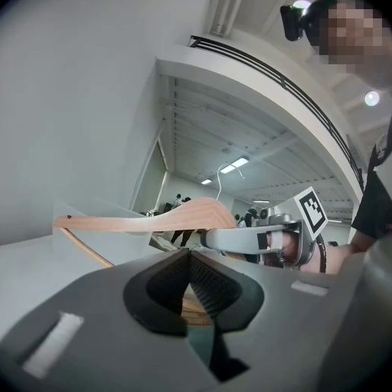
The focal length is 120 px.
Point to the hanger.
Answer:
(146, 223)

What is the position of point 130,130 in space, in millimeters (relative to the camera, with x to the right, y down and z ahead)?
(-676, -689, 986)

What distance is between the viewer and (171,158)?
4.215 m

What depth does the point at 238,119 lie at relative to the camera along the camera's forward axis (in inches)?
65.08

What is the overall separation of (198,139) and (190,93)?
128.6 cm

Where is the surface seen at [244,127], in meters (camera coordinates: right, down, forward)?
(0.864, -1.214, 1.813)

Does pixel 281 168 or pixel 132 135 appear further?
pixel 281 168

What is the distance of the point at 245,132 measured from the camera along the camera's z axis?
6.332 ft

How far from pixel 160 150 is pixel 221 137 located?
1.743 m

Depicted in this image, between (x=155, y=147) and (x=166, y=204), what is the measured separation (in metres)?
3.235

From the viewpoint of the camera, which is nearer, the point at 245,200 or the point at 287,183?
the point at 287,183

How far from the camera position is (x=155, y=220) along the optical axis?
14.4cm

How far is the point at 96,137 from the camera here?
58.8 cm

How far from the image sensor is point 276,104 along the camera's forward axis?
96.5 cm

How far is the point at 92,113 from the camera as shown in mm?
466

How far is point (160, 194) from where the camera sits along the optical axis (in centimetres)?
538.8

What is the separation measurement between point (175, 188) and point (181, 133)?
3.206 metres

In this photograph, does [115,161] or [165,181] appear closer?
[115,161]
